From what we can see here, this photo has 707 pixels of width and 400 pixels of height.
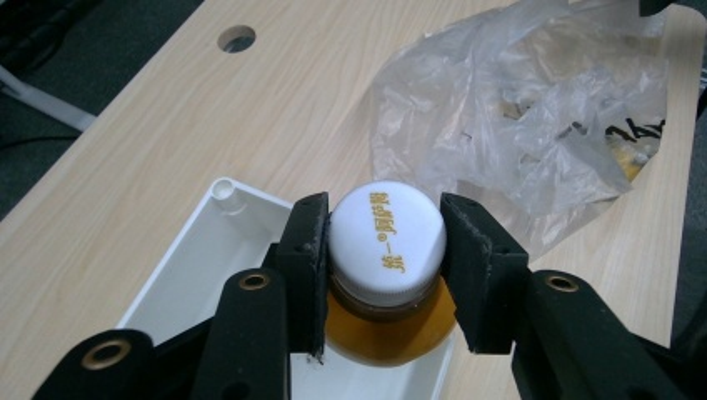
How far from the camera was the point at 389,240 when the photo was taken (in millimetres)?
90

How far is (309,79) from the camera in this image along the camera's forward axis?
425mm

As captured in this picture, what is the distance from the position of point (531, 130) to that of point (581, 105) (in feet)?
0.220

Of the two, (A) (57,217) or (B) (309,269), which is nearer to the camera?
(B) (309,269)

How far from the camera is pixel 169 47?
18.33 inches

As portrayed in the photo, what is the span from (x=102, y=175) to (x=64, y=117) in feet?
3.963

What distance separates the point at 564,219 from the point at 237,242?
0.894 ft

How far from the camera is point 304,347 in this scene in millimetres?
78

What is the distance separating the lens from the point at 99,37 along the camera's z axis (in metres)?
1.499

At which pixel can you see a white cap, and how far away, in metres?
(386, 235), 0.091 metres

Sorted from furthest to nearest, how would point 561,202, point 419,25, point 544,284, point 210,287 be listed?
point 419,25, point 210,287, point 561,202, point 544,284

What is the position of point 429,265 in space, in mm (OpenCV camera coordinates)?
(18, 16, 88)

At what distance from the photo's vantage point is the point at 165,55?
0.459m

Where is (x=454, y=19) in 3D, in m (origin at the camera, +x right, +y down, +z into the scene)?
(0.126, -0.227, 0.452)

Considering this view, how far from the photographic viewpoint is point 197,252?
0.924ft

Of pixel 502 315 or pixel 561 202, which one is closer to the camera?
pixel 502 315

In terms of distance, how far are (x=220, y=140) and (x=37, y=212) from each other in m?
0.201

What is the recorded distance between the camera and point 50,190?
385 millimetres
